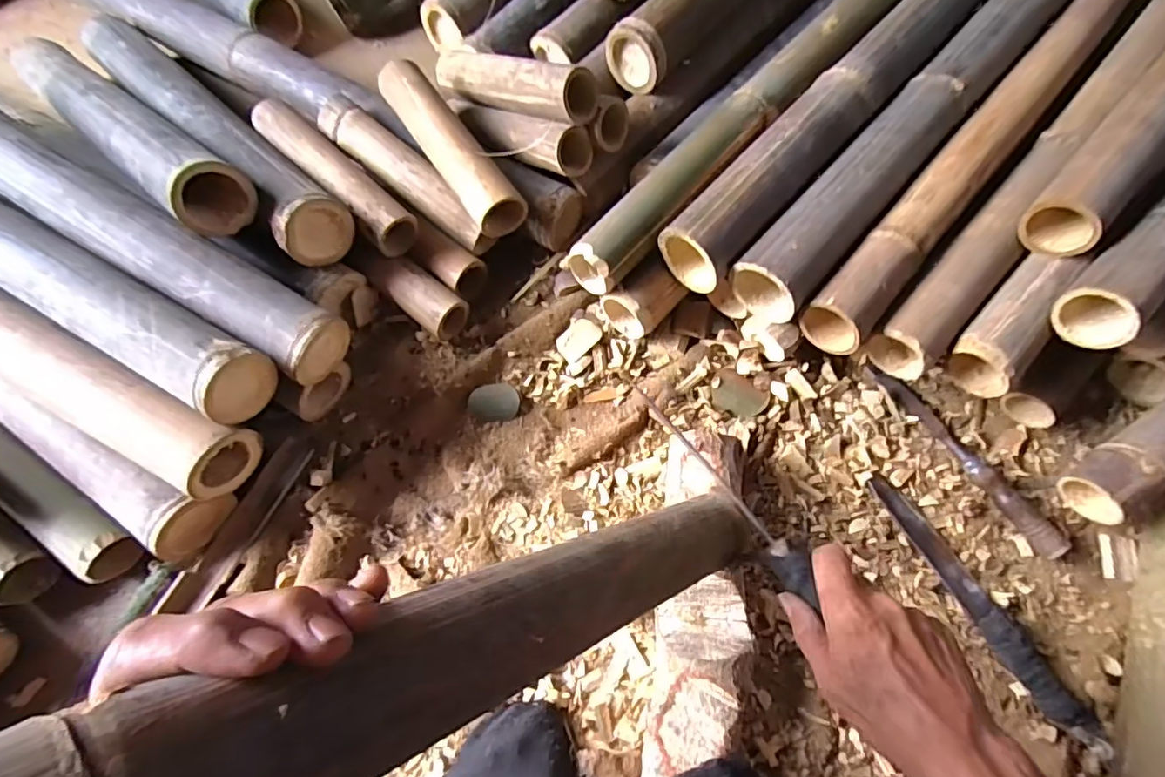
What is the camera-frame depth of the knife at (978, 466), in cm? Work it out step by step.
Edge pixels: (868, 363), (1063, 557)
Actual span across the line of sight ≈ 27.9 cm
Span in pixels = √((1063 - 868)² + (557 - 363)²) = 275 px
Focal length ≈ 560 px
Depth = focal length · actual span / span in pixels = 560 · 27.9 / 275 = 56.8 cm
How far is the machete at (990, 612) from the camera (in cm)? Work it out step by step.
Edge pixels: (872, 479), (1102, 755)
Actual span across the line of sight ≈ 33.2 cm
Span in pixels = √((1102 - 872)² + (755 - 479)²) = 359 px
Depth = focal length · actual span / span in pixels = 560 · 33.2 / 359 = 51.8 cm
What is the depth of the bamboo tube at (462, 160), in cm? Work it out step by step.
Edge pixels: (388, 62), (514, 231)
Actual span across the line of sight ≈ 23.1 cm
Span in pixels = √((514 - 388)² + (231 - 62)²) = 211 px
Depth = focal length · actual span / span in pixels = 560 · 23.1 / 211 = 61.3 cm
